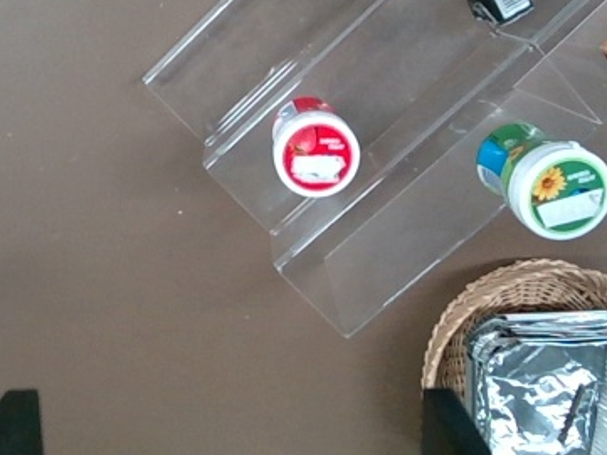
The surface at (335, 403) appears at a camera distance of sixty-nine centimetres.
In this photo, of the surface at (448, 423) and the surface at (485, 287), the one closer to the camera is the surface at (448, 423).
In this image, the depth of the surface at (511, 346) is roughly sixty centimetres.
Seen from the camera, the surface at (464, 381) lies at a depth of sixty-five centimetres.
